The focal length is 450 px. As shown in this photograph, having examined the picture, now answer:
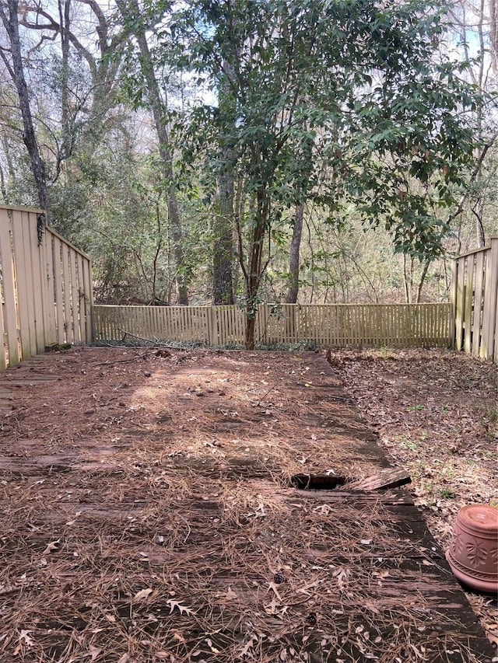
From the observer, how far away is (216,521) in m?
1.80

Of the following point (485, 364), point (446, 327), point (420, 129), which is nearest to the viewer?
point (420, 129)

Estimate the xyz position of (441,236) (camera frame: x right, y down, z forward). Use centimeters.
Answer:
(229, -113, 532)

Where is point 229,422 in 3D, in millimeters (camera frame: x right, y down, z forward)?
(-126, 601, 2951)

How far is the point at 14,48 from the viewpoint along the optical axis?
701 centimetres

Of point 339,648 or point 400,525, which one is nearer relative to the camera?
point 339,648

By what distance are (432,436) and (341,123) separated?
11.4 ft

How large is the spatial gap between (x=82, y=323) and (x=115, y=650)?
23.5 ft

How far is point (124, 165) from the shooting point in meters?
10.1

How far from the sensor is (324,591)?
1.43 metres

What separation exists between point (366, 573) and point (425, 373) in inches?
239

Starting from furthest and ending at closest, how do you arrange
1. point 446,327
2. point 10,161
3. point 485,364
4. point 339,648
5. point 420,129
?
point 10,161 → point 446,327 → point 485,364 → point 420,129 → point 339,648

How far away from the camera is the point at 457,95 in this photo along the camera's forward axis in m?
5.15

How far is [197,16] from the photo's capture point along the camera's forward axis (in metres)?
5.84

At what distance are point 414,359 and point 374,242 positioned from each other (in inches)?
197

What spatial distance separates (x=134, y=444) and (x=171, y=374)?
1749mm

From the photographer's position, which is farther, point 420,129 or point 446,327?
point 446,327

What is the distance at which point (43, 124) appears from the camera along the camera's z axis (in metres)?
9.91

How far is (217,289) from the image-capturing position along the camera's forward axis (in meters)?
9.23

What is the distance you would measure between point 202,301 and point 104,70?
19.4ft

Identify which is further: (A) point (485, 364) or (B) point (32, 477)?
(A) point (485, 364)

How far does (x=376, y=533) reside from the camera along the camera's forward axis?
174cm

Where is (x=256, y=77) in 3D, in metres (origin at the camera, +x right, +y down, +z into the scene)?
(0.10, -3.40, 5.98)
